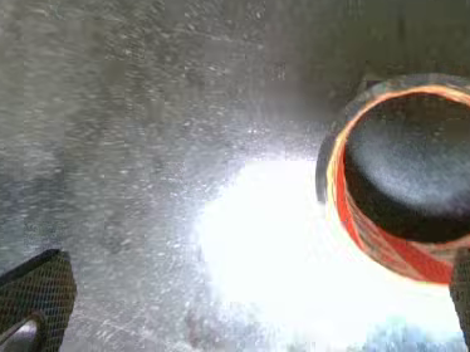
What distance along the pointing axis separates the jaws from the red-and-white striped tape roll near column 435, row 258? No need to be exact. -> 6 centimeters along the approach axis.
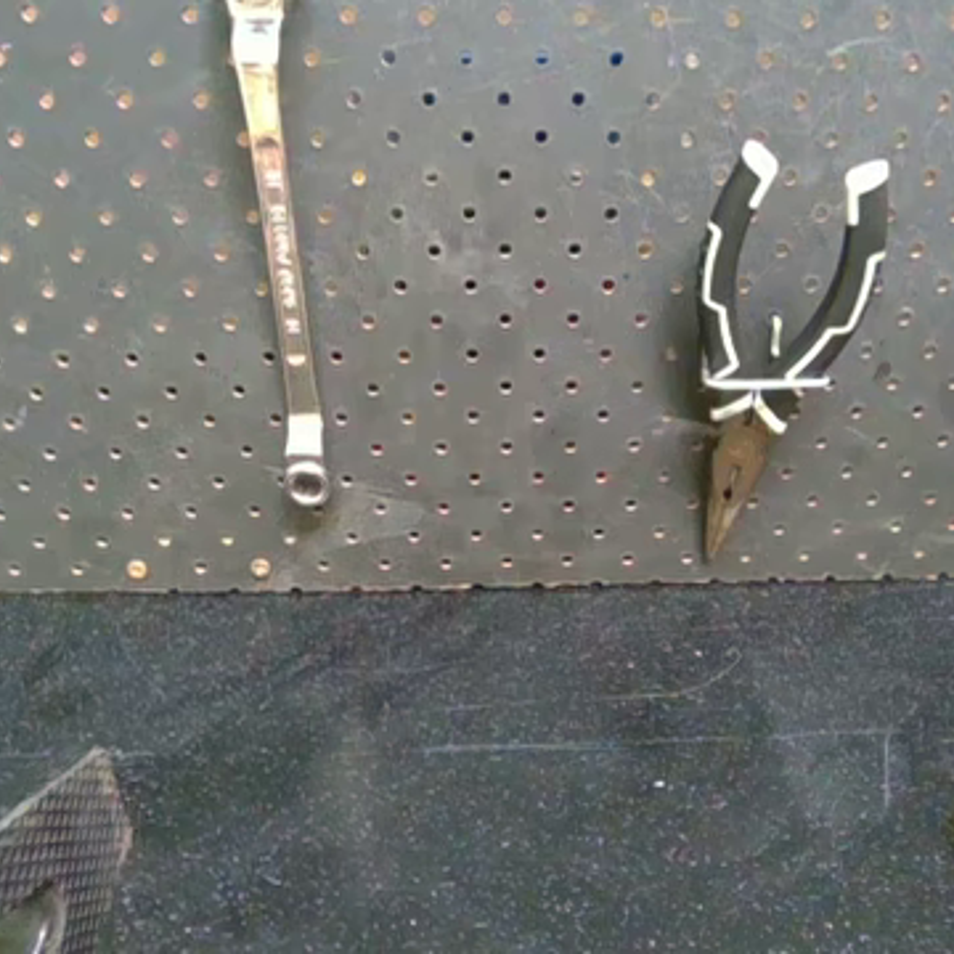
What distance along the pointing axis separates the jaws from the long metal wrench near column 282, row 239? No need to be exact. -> 24 centimeters along the approach axis.
